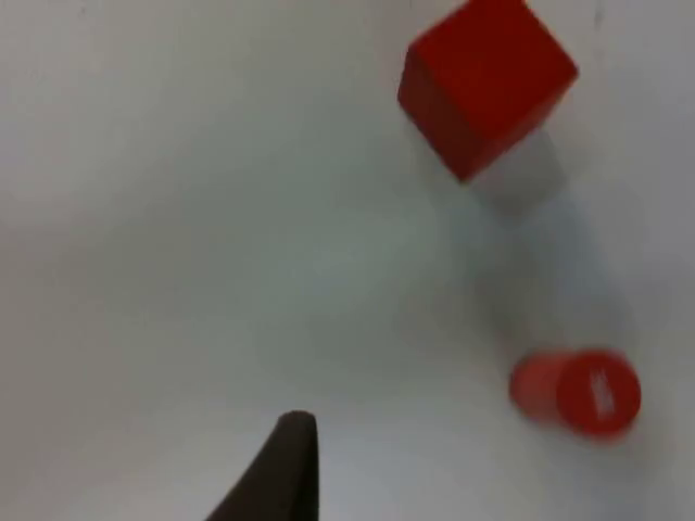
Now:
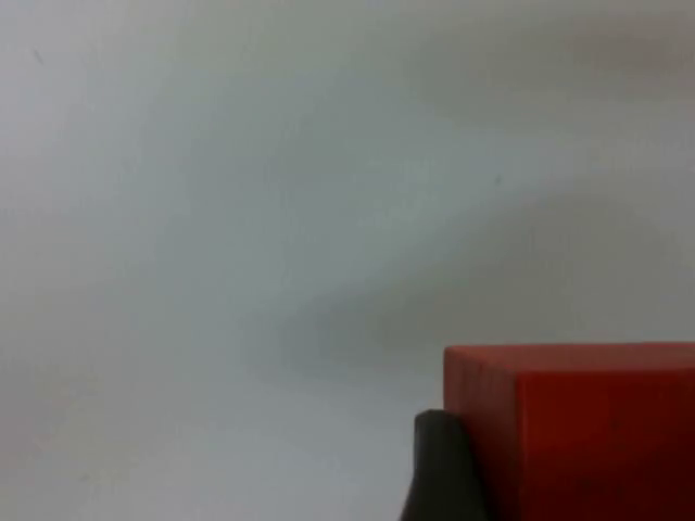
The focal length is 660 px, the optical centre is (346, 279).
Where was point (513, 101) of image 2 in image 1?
out of view
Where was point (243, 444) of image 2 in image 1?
[288, 234]
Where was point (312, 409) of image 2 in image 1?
[329, 197]
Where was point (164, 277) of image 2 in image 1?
[199, 130]
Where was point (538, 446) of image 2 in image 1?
moved
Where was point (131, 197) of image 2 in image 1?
[162, 80]
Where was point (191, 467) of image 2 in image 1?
[255, 260]
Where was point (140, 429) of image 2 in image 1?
[211, 242]
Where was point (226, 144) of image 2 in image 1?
[217, 28]
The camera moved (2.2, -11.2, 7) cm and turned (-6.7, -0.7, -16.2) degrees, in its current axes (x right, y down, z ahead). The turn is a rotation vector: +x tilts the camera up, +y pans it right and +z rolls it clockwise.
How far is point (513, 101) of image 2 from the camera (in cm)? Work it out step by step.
Same point in image 1: out of view, so can't triangulate
Depth ≈ 21.3 cm
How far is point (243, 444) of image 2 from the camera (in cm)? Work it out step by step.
Same point in image 1: (288, 234)
Lens distortion: small
Without the rotation = (288, 234) rotated by (6.7, 0.7, 16.2) degrees = (321, 143)
Disparity in y = 143 - 444 = -301 px
Pixels from centre = 143 - 279 = -136 px
Depth = (focal length · move down - pixels from centre · move ahead) / disparity = (660 · (-11.2) - (-136) · 7) / (-301) = (-7392 - (-952)) / (-301) = -6440 / (-301) = 21.4 cm
